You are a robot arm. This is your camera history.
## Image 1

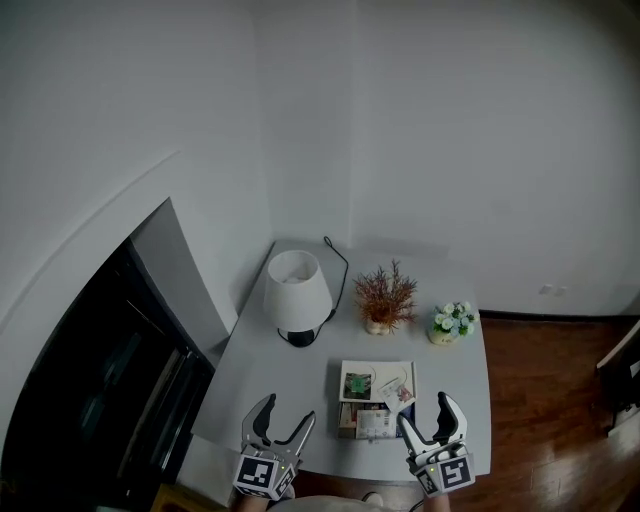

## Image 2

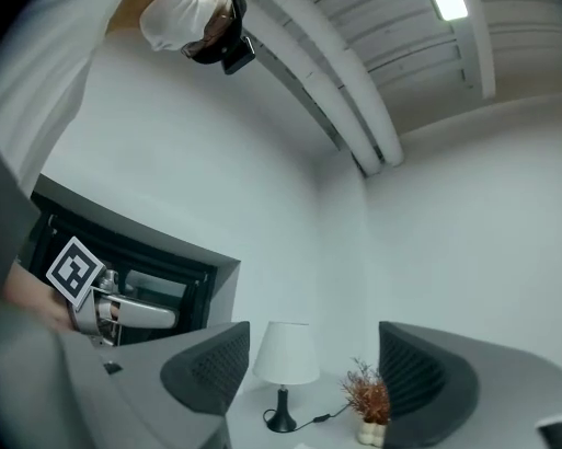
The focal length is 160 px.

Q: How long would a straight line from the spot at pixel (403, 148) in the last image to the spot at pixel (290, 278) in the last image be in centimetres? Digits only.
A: 146.0
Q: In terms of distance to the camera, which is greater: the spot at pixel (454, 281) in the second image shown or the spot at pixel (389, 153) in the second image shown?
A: spot at pixel (389, 153) in the second image shown
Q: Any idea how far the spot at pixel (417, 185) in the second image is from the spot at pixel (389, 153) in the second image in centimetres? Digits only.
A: 35.0
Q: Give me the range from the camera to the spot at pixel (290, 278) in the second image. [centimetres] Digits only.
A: 92.3
